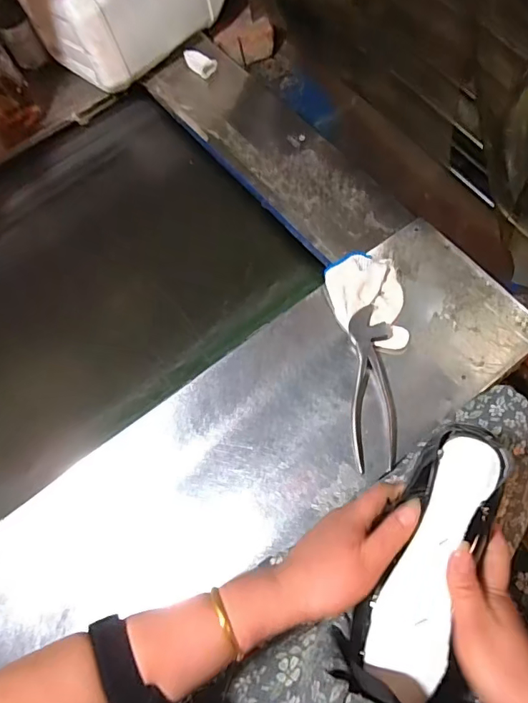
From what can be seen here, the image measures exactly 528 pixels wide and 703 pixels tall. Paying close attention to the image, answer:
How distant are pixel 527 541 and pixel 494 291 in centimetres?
29.0

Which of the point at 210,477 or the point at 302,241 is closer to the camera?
the point at 210,477

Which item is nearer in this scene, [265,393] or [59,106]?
[265,393]

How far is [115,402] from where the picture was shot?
0.615 meters

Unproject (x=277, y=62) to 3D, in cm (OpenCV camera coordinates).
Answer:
(3.1, -48.5, 89.6)

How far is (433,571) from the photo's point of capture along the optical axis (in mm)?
336

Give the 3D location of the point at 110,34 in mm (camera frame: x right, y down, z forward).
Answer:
(-200, -421, 747)

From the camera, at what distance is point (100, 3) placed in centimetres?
72.5

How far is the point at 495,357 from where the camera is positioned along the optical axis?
522mm

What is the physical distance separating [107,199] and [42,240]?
0.350ft

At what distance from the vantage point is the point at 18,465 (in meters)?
0.615

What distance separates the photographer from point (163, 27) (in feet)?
2.604

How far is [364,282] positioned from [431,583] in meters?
0.350

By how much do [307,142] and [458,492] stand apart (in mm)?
557

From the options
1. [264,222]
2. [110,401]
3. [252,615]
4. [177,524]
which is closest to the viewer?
[252,615]

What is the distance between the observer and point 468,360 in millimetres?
529

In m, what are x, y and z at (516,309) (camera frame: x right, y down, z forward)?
(0.300, -0.049, 0.547)

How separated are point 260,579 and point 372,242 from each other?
1.451 ft

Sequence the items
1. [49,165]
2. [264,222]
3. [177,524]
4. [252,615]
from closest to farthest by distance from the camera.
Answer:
[252,615]
[177,524]
[264,222]
[49,165]

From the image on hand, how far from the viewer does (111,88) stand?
0.789 meters

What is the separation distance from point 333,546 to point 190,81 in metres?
0.736

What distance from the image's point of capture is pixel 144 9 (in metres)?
0.762

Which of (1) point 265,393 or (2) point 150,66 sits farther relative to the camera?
(2) point 150,66
